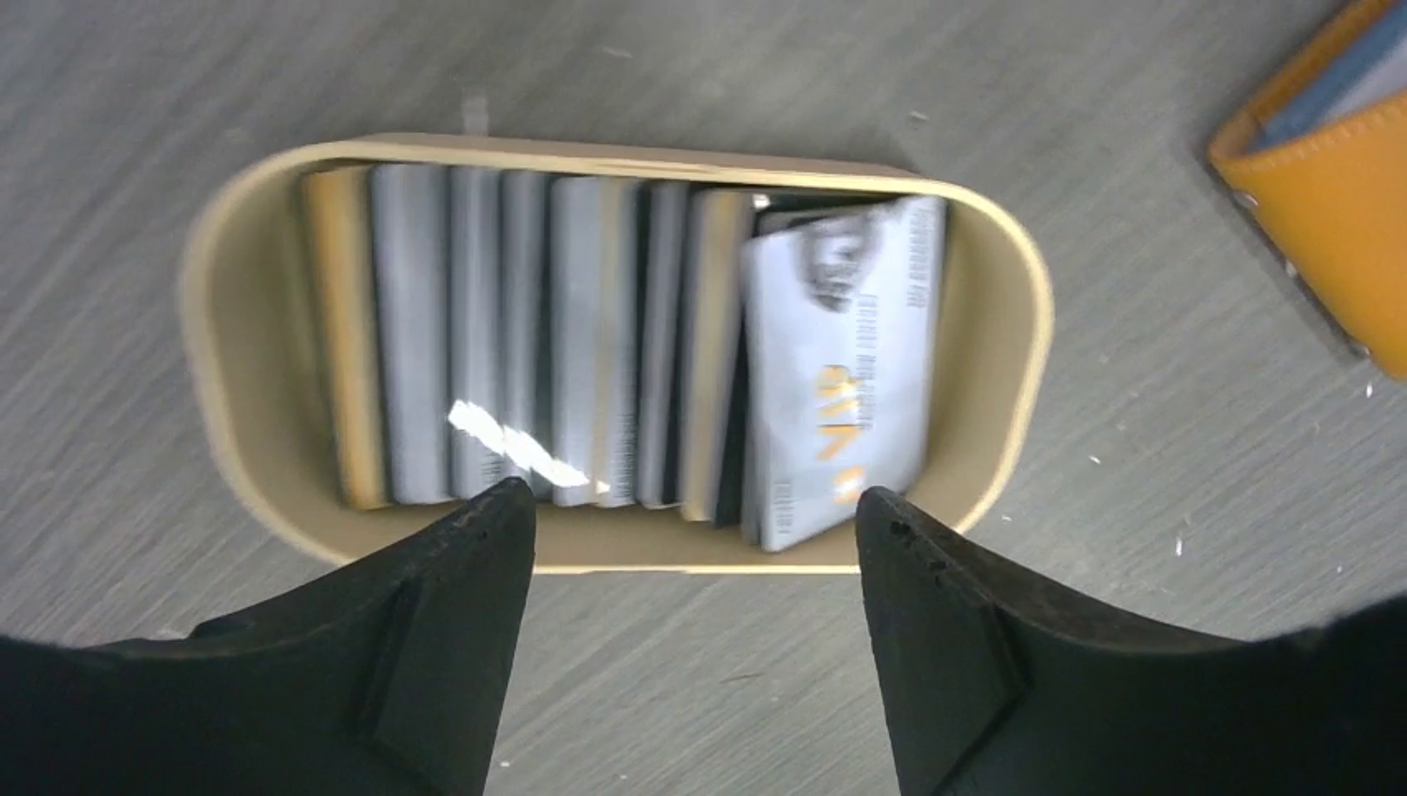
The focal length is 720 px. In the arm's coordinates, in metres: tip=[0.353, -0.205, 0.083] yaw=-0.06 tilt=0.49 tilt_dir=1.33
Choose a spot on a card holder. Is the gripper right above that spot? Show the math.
Card holder: at (1316, 181)
Spot straight below the gripper: (679, 421)
Offset right in the picture ≈ 0.165 m
Offset up in the picture ≈ 0.057 m
Picture right, in the arm's axes = (cos(yaw), sin(yaw)) = (cos(-0.06), sin(-0.06)) = (0.998, -0.060)
Picture up, in the arm's axes = (-sin(yaw), cos(yaw)) = (0.060, 0.998)
Move = offset right * picture right + offset up * picture up = 0.165 * (0.998, -0.060) + 0.057 * (0.060, 0.998) = (0.168, 0.047) m
New position = tip + move = (0.353, -0.205) + (0.168, 0.047) = (0.521, -0.158) m
Length of the move = sqrt(0.168^2 + 0.047^2) = 0.174 m
Lined up (within 0.02 m)? 0.174 >= 0.02, so no
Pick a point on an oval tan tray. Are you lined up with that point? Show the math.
Oval tan tray: at (246, 297)
Spot straight below the gripper: (679, 421)
Offset right in the picture ≈ -0.095 m
Offset up in the picture ≈ 0.034 m
Picture right, in the arm's axes = (cos(yaw), sin(yaw)) = (cos(-0.06), sin(-0.06)) = (0.998, -0.060)
Picture up, in the arm's axes = (-sin(yaw), cos(yaw)) = (0.060, 0.998)
Move = offset right * picture right + offset up * picture up = -0.095 * (0.998, -0.060) + 0.034 * (0.060, 0.998) = (-0.093, 0.040) m
New position = tip + move = (0.353, -0.205) + (-0.093, 0.040) = (0.260, -0.165) m
Length of the move = sqrt((-0.093)^2 + 0.040^2) = 0.101 m
Lined up (within 0.02 m)? 0.101 >= 0.02, so no
